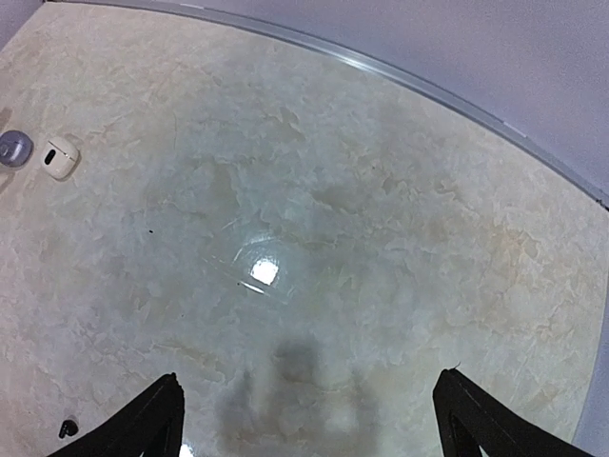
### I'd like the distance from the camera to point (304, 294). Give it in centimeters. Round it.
30 centimeters.

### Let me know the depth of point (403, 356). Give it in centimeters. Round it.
29 centimeters.

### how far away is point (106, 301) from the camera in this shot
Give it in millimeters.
278 millimeters.

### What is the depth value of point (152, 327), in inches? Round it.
11 inches.

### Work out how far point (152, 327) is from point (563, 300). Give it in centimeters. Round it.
48 centimeters.

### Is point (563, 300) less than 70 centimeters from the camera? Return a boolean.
True

